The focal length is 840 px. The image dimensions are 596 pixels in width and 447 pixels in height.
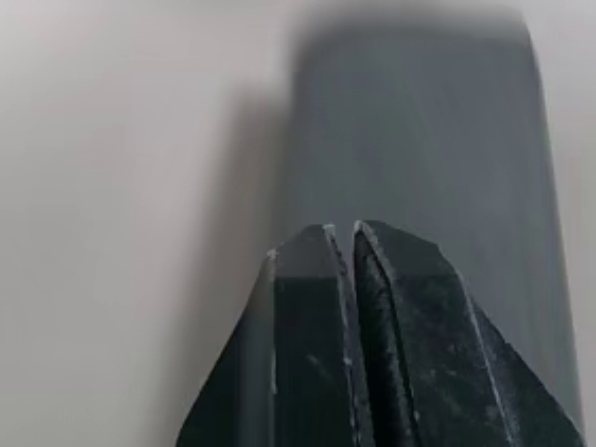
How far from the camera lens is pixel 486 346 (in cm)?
7.0

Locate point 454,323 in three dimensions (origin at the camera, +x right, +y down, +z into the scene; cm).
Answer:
(1.3, 0.8, 7.2)

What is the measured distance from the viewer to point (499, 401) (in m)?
0.066

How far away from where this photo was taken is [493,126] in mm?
167

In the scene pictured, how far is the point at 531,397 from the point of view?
0.068 m

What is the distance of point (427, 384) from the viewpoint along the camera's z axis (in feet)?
0.216

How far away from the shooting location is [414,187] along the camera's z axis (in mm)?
156

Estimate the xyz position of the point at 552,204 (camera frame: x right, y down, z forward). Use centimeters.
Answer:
(4.8, -0.4, 16.2)

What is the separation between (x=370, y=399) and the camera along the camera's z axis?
0.228 ft

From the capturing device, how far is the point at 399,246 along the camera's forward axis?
83mm

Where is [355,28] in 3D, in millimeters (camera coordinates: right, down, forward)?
(12, -42, 180)

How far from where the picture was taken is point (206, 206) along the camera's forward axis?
18.5cm
